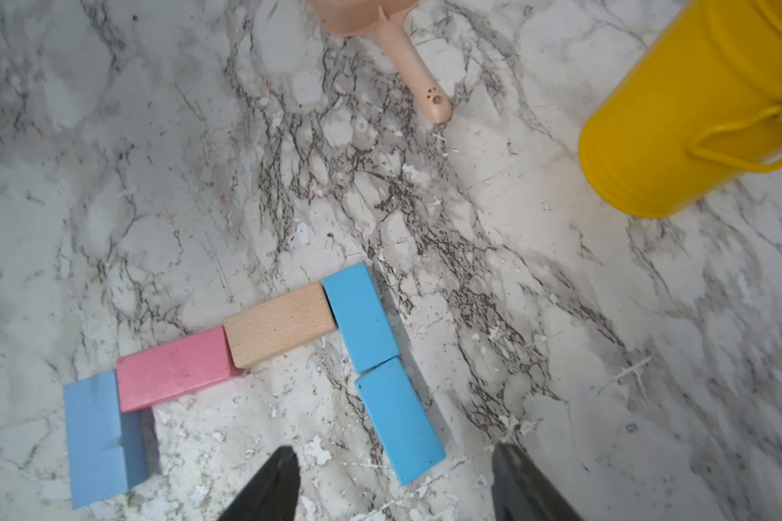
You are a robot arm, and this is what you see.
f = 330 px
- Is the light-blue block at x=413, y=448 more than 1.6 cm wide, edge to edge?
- Yes
